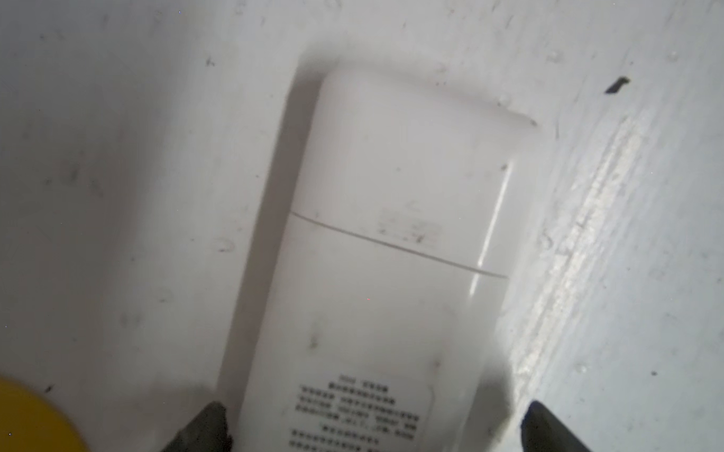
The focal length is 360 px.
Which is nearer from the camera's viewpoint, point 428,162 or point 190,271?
point 428,162

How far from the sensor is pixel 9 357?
4.03 inches

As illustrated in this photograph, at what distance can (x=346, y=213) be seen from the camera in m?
0.078

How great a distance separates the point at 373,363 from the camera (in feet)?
0.266

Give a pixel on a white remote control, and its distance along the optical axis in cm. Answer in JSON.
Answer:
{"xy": [388, 258], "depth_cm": 7.9}

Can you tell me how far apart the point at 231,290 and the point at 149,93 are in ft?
0.171

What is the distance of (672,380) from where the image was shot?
0.324 ft

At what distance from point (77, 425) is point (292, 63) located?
4.41 inches

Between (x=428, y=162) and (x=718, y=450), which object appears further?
(x=718, y=450)

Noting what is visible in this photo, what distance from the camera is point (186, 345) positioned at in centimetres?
10.1

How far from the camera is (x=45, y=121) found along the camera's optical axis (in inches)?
3.69

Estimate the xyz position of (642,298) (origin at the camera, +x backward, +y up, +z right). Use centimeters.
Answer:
(-9.6, -1.8, 7.7)

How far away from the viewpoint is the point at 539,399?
10.0cm

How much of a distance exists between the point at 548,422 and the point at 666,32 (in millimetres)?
95

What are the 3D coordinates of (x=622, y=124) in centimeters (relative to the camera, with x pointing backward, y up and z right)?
(-9.0, 2.5, 6.8)

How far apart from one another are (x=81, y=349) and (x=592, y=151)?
14.7cm

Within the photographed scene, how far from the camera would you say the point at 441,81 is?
89mm
